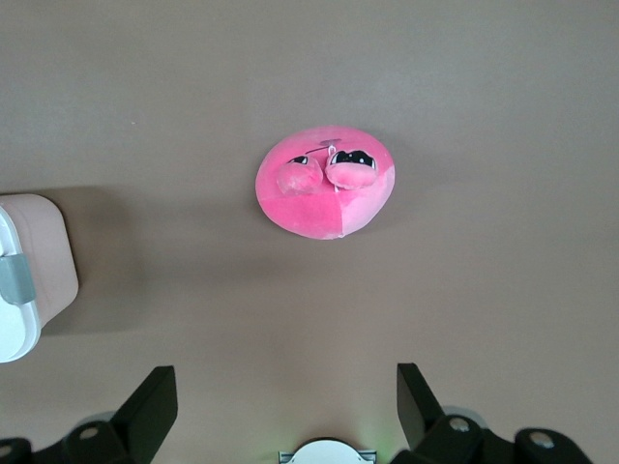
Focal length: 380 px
Along the camera's viewing axis, the spot at pixel (44, 369) is 69 cm out.
In this image, the depth of the spot at pixel (163, 66) is roughly 55 cm.
Measured from the camera, the spot at pixel (511, 217) is 59 cm away.
As far as I can tell, the spot at pixel (604, 367) is 65 cm from the camera.
